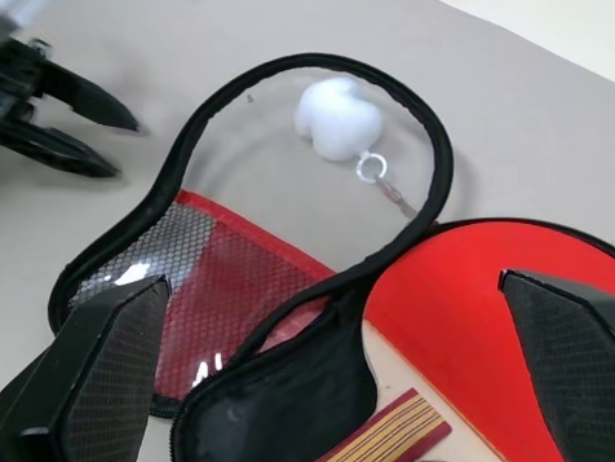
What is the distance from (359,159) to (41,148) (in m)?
0.22

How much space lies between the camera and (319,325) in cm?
26.3

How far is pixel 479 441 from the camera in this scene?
0.711ft

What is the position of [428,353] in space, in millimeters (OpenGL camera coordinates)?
(59, -60, -248)

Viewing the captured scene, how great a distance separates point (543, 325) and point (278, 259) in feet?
0.72

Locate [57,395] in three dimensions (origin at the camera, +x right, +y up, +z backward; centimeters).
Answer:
(-3.1, -2.0, -6.1)

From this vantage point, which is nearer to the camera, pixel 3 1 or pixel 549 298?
pixel 549 298

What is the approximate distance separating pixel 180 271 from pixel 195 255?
1.4 cm

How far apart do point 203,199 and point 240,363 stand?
12.5 cm

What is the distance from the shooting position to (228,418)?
231mm

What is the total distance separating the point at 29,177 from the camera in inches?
14.65

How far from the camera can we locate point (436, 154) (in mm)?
332

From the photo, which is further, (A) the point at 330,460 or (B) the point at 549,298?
(A) the point at 330,460

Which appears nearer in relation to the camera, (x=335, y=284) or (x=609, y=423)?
(x=609, y=423)

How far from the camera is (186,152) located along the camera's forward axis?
1.116 ft

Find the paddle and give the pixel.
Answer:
(494, 315)

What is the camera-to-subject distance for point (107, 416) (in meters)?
0.07

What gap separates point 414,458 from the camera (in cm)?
20.9
